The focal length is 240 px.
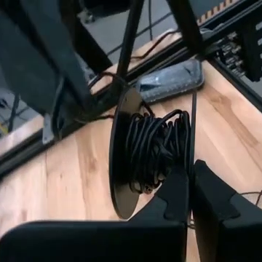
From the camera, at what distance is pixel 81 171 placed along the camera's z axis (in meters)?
0.525

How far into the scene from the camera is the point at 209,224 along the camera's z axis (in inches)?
2.78

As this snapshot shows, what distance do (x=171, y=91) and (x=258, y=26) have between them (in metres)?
0.281

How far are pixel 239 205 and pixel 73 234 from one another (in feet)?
0.154

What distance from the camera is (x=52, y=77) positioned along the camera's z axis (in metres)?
0.097

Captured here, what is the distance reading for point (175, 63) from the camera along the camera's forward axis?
0.560 meters

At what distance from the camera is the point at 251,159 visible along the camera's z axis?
1.100ft

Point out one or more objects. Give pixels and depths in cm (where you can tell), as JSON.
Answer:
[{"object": "round dark disc", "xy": [122, 157], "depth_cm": 12.0}, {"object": "cord", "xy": [155, 148]}]

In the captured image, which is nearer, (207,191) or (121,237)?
(121,237)

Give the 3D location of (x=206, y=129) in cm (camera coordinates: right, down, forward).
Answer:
(13.8, -0.3, 41.3)

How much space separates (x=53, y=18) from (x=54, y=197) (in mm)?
476

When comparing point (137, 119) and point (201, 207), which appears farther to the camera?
point (137, 119)

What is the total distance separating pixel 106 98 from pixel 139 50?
0.656ft

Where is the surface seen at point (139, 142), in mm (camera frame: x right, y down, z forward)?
(5, 6, 119)

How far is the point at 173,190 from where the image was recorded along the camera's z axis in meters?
0.073

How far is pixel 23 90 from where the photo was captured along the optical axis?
0.106 meters

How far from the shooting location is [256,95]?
396 mm

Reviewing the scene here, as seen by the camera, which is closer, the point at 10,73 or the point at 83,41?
the point at 10,73
